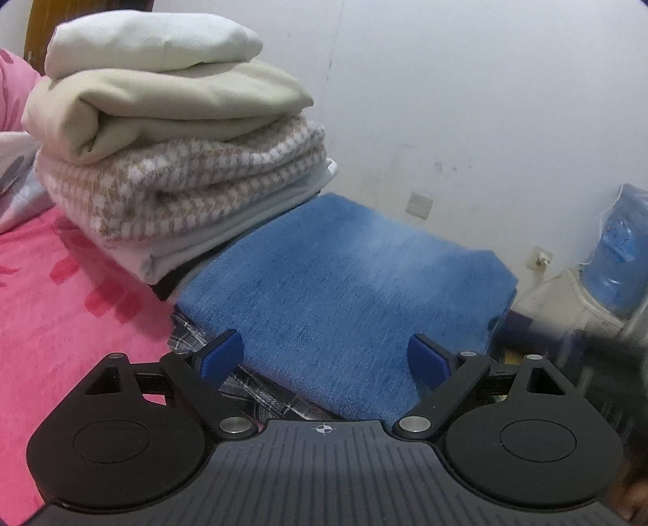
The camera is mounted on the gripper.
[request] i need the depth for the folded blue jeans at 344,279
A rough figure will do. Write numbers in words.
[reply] Twenty-one centimetres
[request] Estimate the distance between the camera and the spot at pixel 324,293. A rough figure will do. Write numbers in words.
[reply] Nineteen centimetres
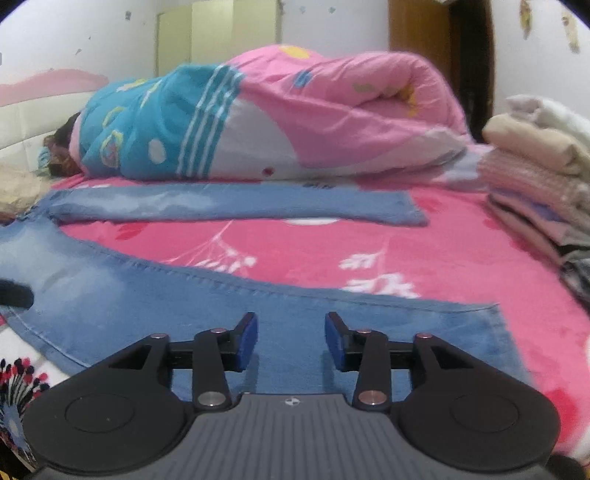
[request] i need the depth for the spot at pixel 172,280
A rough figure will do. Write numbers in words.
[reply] Twenty-five centimetres
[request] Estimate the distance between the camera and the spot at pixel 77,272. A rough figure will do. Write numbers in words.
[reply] Twenty-five centimetres
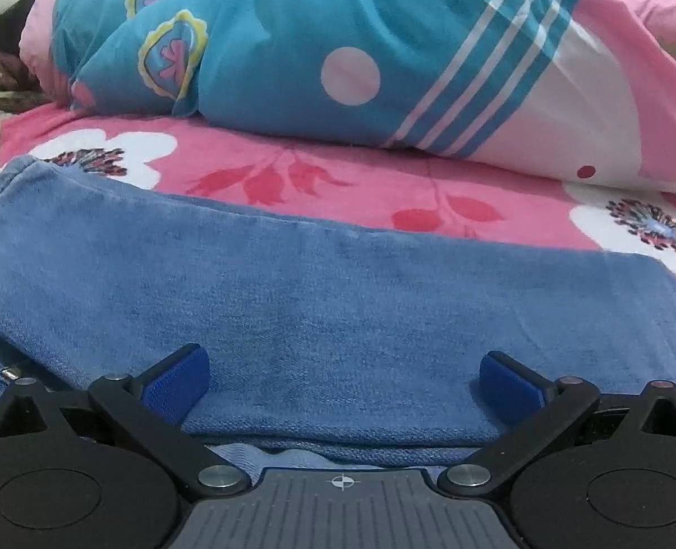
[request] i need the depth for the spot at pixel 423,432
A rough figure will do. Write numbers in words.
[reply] Thirteen centimetres
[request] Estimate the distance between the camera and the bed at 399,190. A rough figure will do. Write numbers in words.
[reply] Thirty-six centimetres
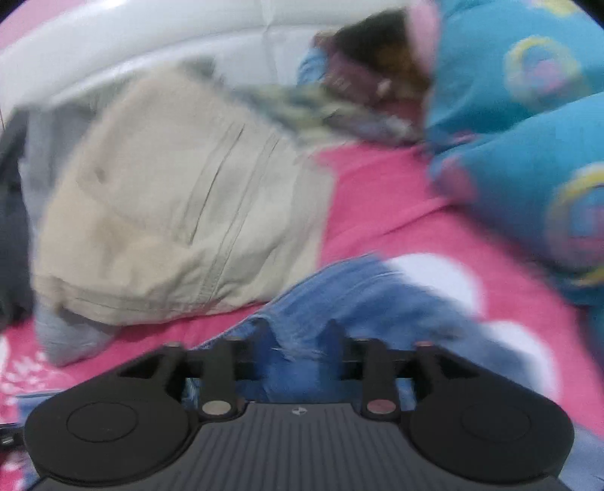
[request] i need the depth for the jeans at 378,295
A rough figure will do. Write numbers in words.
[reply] Fifteen centimetres
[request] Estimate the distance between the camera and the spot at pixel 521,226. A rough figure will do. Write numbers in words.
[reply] Nineteen centimetres
